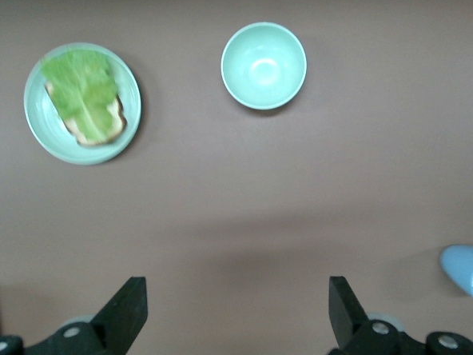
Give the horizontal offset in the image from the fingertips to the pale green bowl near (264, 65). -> 0.8 inches to the right
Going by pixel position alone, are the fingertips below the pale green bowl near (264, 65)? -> yes
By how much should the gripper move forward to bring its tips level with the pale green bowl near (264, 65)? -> ~15.4 inches
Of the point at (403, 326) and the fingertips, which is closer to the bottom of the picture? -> the point at (403, 326)
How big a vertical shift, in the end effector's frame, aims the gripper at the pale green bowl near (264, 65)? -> 8.1 inches up
